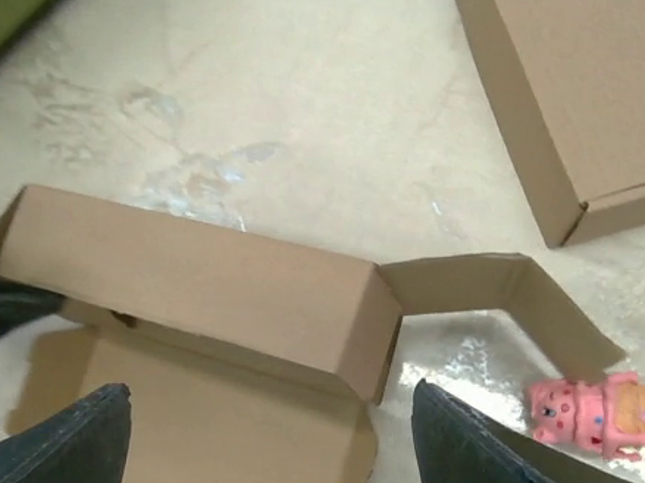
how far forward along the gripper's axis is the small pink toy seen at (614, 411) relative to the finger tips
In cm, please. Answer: Roughly 5.0cm ahead of the tips.
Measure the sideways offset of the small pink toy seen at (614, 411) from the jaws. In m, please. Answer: Around 0.152m right.
